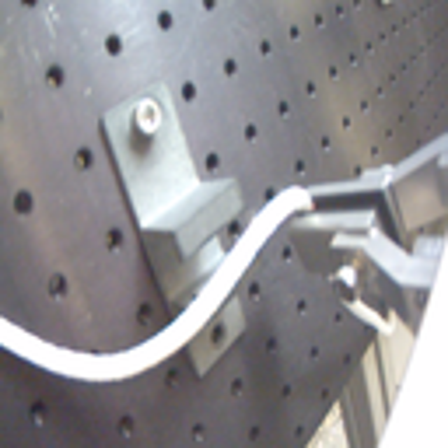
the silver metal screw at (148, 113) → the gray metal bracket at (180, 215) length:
3.2 centimetres
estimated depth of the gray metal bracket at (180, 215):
12.3 centimetres
